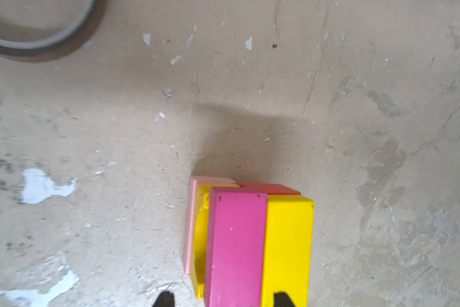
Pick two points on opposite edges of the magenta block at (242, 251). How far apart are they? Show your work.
Physical size ≈ 3.0 cm
Edge pixels: (207, 249), (263, 253)
Size in pixels = √((263 − 207)² + (253 − 249)²) = 56 px
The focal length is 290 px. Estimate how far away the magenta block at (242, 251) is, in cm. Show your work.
Distance = focal length × physical size ÷ size in pixels = 290 × 3.0 ÷ 56 = 15.5 cm
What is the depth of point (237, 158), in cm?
21.4
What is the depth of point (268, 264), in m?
0.16
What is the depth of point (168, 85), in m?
0.20
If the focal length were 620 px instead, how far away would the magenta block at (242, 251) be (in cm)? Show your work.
Distance = focal length × physical size ÷ size in pixels = 620 × 3.0 ÷ 56 = 33.2 cm
